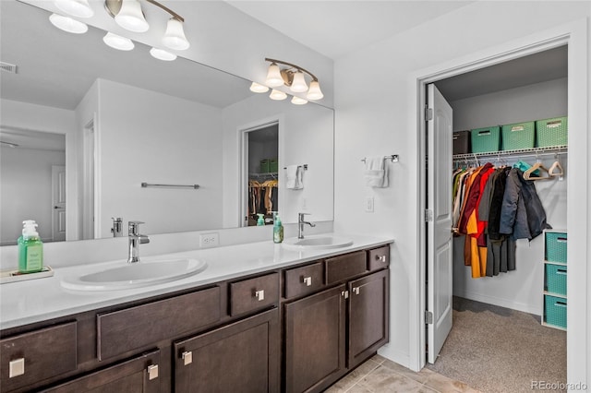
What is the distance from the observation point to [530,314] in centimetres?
315

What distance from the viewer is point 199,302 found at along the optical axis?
1.21 meters

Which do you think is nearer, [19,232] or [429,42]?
[19,232]

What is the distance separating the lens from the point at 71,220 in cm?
144

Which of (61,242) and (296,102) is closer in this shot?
(61,242)

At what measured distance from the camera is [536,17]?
171 cm

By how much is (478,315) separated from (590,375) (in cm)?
161

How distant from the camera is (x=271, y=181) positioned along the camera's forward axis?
2.36m

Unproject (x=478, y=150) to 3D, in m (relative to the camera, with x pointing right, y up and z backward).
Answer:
(1.97, 0.49, -3.35)

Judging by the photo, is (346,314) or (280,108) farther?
(280,108)

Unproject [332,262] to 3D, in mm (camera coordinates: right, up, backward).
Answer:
(219, -386, -1822)

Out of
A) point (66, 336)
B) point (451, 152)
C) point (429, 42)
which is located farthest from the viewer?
point (451, 152)

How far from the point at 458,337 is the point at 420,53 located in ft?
7.49

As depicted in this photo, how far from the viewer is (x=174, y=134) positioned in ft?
5.89

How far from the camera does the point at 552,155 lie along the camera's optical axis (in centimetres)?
305

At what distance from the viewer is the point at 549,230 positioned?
2863 mm

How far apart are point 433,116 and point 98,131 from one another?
81.7 inches

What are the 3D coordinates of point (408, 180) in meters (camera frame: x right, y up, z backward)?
(0.80, 0.11, -2.21)

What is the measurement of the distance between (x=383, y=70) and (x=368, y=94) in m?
0.20

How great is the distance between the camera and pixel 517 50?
70.1 inches

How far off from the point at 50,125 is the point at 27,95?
141mm

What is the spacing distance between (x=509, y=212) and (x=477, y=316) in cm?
106

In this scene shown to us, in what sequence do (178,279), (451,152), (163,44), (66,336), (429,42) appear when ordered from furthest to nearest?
(451,152) → (429,42) → (163,44) → (178,279) → (66,336)
